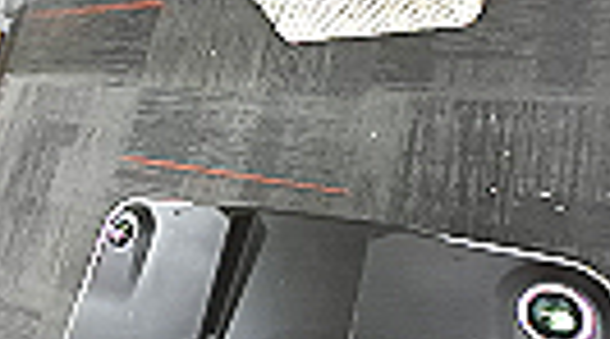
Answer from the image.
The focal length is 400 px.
Question: how far away is the spot at (6, 263) from the camera in this shot
(in meters)
Answer: 1.069

Question: Please compute the straight-line distance between the spot at (442, 290) and the spot at (607, 176). (in meters)
Answer: 0.379

Question: At what distance from the camera does the spot at (584, 231) appear, in meters?
Answer: 0.607

Question: What's the depth of the spot at (607, 176) in this frame, in meters?
Answer: 0.612

Question: Between the spot at (57, 171) and the spot at (502, 38), which is further from where the shot was taken?
Answer: spot at (57, 171)

Question: Depth to the spot at (176, 148), please. (in meters)
Answer: 0.942

Question: camera to the spot at (442, 290) distance pls
(in meters)
Answer: 0.414

